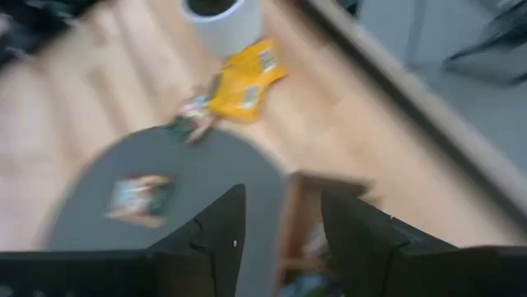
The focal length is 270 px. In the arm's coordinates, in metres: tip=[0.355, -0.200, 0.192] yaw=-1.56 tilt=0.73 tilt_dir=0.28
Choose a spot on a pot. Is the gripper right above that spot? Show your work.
Pot: at (222, 19)
Where the gripper would land: (313, 225)
Gap right in the picture ≈ -0.089 m
Gap up in the picture ≈ 0.235 m
Picture right, in the arm's axes = (cos(yaw), sin(yaw)) = (cos(-1.56), sin(-1.56)) = (0.011, -1.000)
Picture up, in the arm's axes = (-sin(yaw), cos(yaw)) = (1.000, 0.011)
Move = gap right × picture right + gap up × picture up = -0.089 × (0.011, -1.000) + 0.235 × (1.000, 0.011) = (0.234, 0.092) m
Target = tip + move = (0.355, -0.200) + (0.234, 0.092) = (0.589, -0.108) m
Length of the move = √(0.234² + 0.092²) = 0.251 m
Lined up (within 0.02 m)? 0.251 ≥ 0.02, so no
